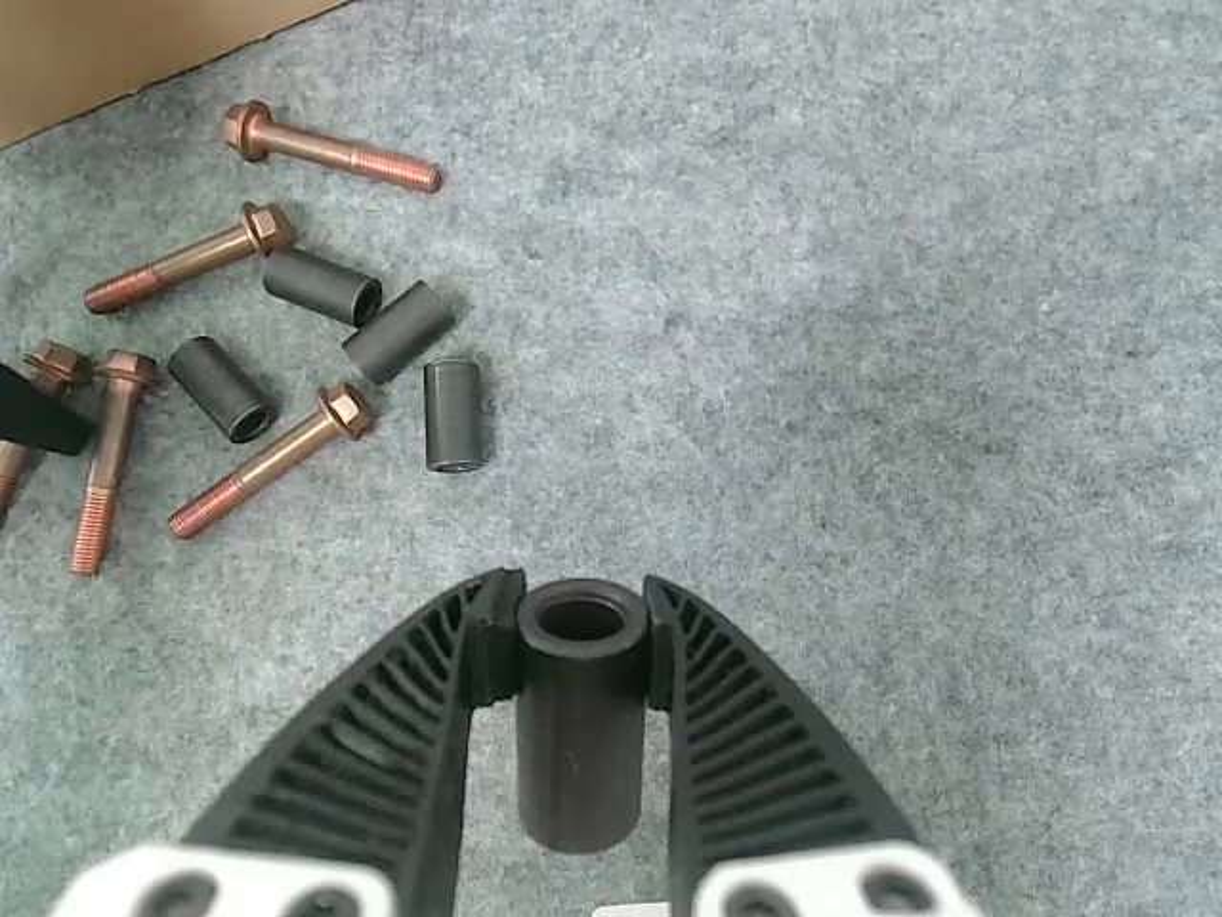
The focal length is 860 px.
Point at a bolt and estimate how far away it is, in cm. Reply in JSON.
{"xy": [340, 411], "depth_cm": 27.7}
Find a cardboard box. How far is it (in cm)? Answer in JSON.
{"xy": [73, 56], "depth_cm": 27.1}
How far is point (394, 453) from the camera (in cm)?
28.8
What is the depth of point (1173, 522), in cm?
26.8
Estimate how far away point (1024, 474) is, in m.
0.273
